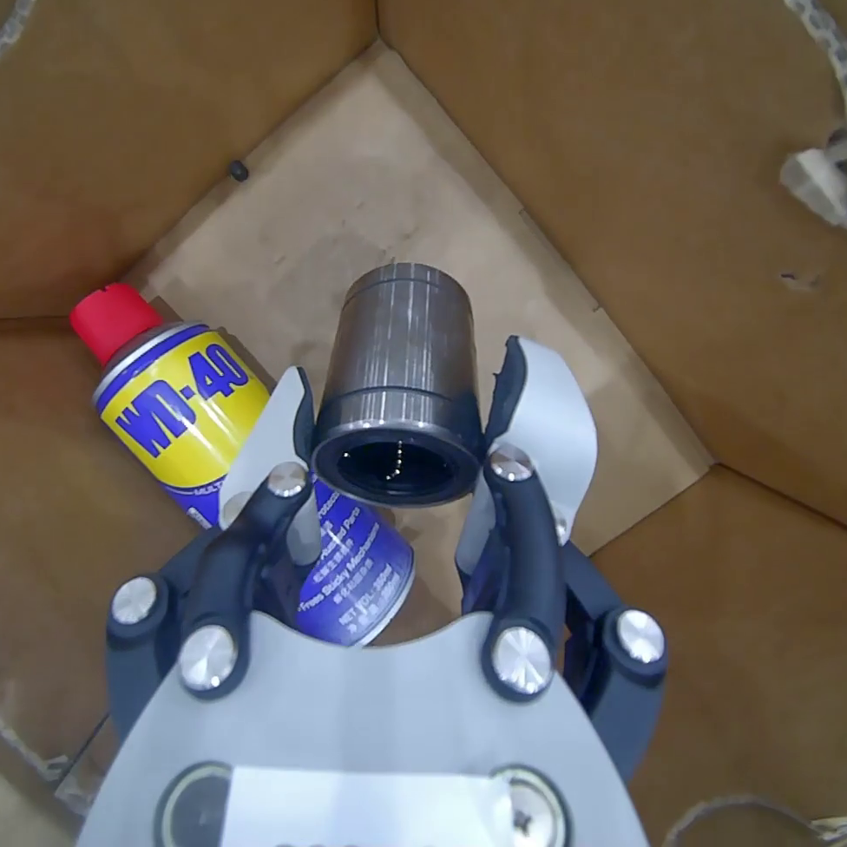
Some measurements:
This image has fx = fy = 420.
<question>How long is the steel linear bearing located at (403, 322) in actual size, in centimetres? Reply in plain English.</question>
<answer>I'd put the steel linear bearing located at (403, 322) at 7.3 centimeters.</answer>
<question>is the grey metal cylinder located at (403, 382) over 2 centimeters wide</question>
<answer>Yes.</answer>
<question>Does the steel linear bearing located at (403, 322) measure less than 7 centimeters from side to side?</question>
<answer>Yes.</answer>
<question>Is the spray can located at (174, 390) farther from the camera than the grey metal cylinder located at (403, 382), or is it the other way around? Reply in plain English.</question>
<answer>Looks like the spray can.</answer>
<question>how long is the thing, the grey metal cylinder located at (403, 382)
Give it in centimetres. Reply in plain English.</question>
<answer>About 7.3 centimeters, I think.</answer>
<question>Depth comparison between the steel linear bearing located at (403, 322) and the cardboard box located at (578, 147): which is farther? Reply in plain English.</question>
<answer>I'd go with the cardboard box.</answer>
